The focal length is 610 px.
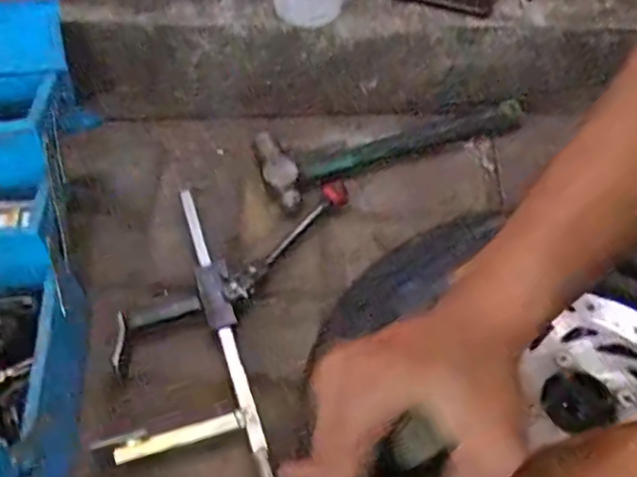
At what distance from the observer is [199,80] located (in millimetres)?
747

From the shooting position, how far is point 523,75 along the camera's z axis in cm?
76.9

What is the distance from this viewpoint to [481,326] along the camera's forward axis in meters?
0.318

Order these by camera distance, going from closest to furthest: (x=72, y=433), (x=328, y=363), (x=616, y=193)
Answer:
(x=328, y=363), (x=616, y=193), (x=72, y=433)

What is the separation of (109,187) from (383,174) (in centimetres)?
32.5

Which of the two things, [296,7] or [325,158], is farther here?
[325,158]

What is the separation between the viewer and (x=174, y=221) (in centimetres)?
75.0

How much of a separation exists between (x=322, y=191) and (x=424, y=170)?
5.40 inches

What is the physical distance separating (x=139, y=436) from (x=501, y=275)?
1.227 ft

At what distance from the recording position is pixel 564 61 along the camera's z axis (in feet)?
2.516

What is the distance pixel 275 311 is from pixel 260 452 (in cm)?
15.3

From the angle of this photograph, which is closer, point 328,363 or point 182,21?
point 328,363

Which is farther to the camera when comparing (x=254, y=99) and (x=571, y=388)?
(x=254, y=99)

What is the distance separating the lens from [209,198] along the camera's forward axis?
2.471 ft

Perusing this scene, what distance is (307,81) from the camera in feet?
2.485

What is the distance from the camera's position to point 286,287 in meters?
0.677

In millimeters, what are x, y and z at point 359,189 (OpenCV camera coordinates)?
(49, -59, 744)

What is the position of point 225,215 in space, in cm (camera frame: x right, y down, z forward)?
(-11.5, -2.9, 75.1)

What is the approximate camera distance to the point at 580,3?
0.766 m

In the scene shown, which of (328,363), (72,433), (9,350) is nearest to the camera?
(328,363)

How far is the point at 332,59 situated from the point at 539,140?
27.9 cm

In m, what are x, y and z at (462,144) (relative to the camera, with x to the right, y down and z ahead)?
(0.179, -0.117, 0.776)

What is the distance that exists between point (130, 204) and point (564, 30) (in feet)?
1.843
